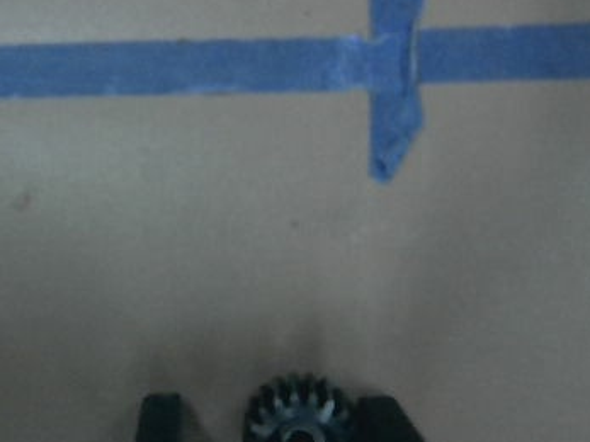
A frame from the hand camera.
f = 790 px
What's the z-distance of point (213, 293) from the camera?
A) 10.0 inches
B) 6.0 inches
B) 6.0 inches
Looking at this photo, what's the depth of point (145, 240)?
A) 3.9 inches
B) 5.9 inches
B) 5.9 inches
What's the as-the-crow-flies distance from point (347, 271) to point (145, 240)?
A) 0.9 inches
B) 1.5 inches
B) 1.5 inches
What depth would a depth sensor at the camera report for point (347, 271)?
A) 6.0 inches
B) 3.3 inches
A) 6.0 inches
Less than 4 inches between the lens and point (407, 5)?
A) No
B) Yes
A) No
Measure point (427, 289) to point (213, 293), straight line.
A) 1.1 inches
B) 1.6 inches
B) 1.6 inches
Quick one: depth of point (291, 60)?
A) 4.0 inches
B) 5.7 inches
B) 5.7 inches
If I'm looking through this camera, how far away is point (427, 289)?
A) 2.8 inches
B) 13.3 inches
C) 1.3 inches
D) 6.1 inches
D) 6.1 inches
